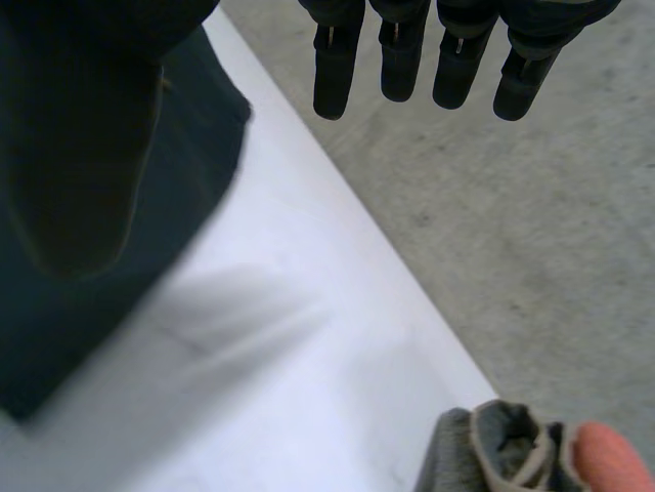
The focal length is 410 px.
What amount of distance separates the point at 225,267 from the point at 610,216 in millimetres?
550

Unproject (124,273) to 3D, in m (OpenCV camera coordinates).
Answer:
(-0.129, 0.020, 0.259)

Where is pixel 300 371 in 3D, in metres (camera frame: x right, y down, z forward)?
(-0.019, 0.104, 0.327)

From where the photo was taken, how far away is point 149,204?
30.6 cm

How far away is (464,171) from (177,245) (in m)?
0.500

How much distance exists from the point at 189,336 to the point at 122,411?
67 mm

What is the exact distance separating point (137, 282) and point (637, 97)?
658 millimetres

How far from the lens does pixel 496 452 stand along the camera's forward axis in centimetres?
38.2

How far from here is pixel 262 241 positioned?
40.1 cm

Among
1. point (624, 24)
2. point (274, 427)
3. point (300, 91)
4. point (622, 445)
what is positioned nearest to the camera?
point (274, 427)

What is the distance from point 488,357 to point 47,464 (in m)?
0.639

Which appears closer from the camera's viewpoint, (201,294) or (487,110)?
(201,294)

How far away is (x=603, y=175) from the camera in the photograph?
0.571m

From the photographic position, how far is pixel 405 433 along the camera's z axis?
1.259 ft

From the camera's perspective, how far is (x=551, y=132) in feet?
1.953

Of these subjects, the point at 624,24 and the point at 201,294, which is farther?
the point at 624,24

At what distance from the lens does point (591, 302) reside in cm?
59.3

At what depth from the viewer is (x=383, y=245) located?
68.2 cm

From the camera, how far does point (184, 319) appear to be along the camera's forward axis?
272 mm

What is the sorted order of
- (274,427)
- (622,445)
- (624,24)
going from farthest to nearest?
1. (624,24)
2. (622,445)
3. (274,427)

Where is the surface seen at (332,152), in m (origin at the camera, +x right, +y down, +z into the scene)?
(0.015, -0.169, 0.756)

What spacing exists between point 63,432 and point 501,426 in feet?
1.243

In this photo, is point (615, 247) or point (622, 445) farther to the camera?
point (615, 247)
